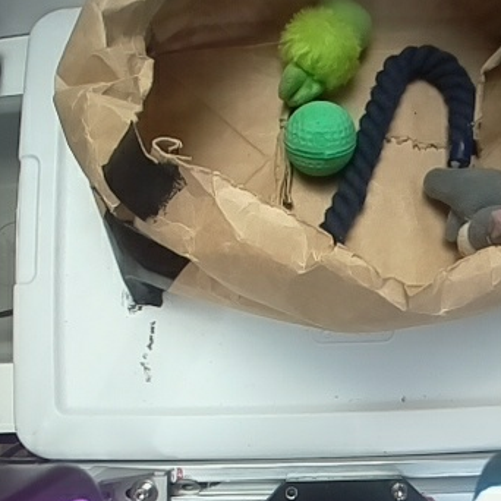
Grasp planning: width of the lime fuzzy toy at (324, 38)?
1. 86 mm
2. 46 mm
2
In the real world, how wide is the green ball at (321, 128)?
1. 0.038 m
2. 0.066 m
1
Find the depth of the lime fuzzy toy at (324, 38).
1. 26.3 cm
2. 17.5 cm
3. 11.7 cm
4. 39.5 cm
1
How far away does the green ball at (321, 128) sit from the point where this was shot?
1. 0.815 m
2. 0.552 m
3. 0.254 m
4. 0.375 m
3
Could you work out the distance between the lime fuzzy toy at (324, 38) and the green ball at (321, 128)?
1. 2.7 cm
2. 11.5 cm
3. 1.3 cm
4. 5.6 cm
4
